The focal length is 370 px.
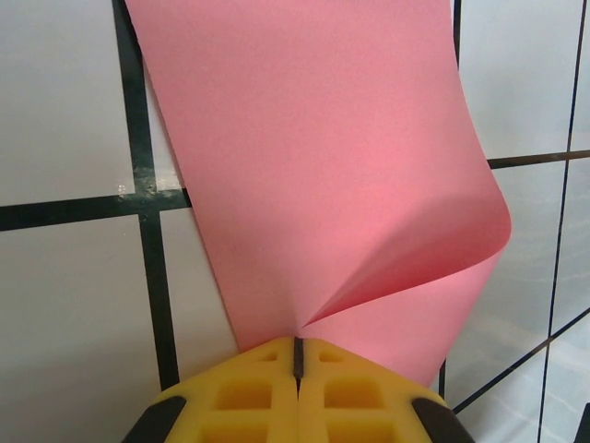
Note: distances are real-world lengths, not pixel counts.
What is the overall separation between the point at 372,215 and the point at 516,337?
0.124 metres

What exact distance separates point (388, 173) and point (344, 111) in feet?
0.080

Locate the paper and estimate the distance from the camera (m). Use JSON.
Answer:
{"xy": [313, 166], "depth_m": 0.092}

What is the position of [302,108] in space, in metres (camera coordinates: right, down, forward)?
(0.002, -0.027, 0.087)

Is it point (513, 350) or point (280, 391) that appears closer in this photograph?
point (280, 391)

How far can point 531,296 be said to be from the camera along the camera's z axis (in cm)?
17.8

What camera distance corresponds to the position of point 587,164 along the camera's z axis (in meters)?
0.196

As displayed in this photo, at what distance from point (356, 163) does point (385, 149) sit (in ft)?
0.040

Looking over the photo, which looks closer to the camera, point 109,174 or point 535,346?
point 109,174

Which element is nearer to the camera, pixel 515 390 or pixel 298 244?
pixel 298 244

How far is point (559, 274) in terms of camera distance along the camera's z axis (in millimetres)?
195

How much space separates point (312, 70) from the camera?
87 mm

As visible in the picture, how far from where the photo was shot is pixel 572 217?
19.4 centimetres

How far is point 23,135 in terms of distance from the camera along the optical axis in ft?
0.189

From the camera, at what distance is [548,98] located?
0.159 meters

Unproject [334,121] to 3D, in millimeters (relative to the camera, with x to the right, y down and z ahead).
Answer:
(10, -26, 93)

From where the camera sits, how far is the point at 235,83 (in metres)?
0.076
